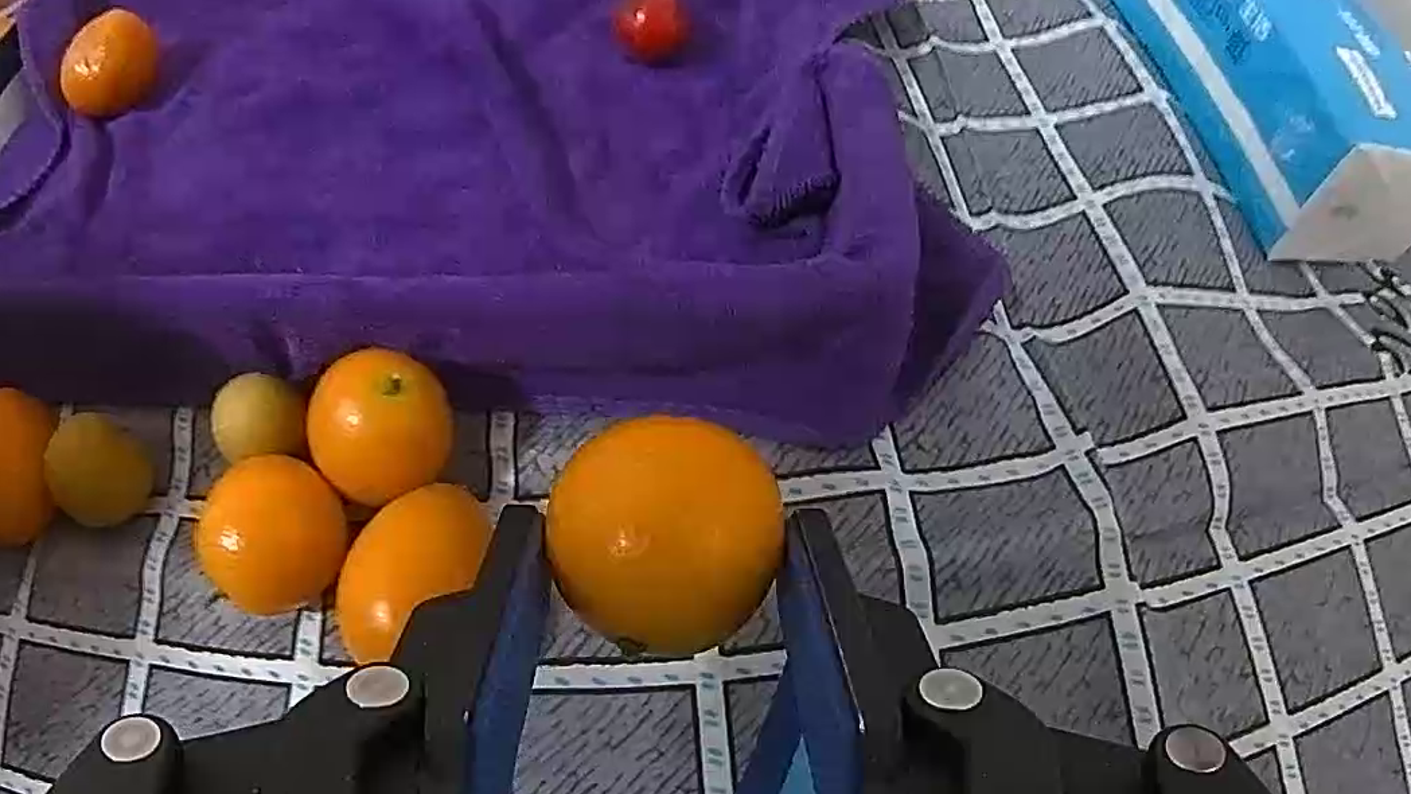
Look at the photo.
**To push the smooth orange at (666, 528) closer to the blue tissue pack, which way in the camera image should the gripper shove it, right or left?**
right

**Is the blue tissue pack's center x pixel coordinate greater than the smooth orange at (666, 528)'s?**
yes

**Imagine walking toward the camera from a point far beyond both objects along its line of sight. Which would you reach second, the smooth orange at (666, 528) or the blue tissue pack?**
the smooth orange

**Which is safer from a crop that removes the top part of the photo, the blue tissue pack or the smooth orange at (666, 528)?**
the smooth orange

